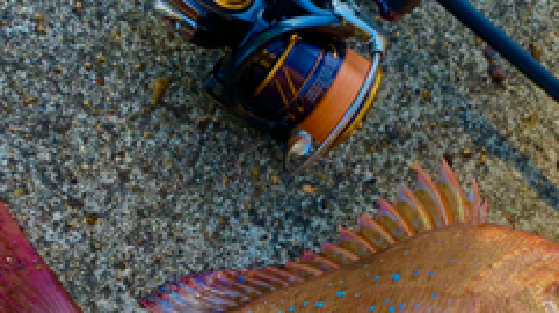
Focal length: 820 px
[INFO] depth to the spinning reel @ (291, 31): 35.9 cm
